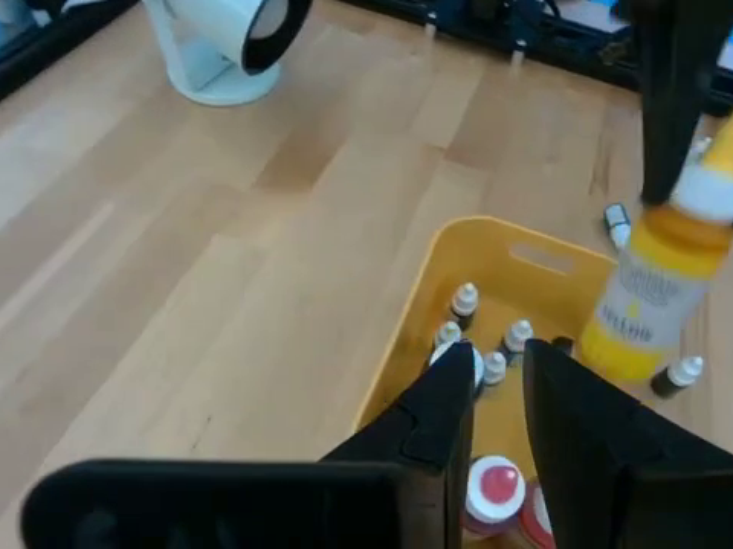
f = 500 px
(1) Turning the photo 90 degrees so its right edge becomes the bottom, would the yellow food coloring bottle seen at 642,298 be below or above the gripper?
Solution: Below.
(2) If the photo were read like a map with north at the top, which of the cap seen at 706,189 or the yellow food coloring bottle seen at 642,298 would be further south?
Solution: The yellow food coloring bottle.
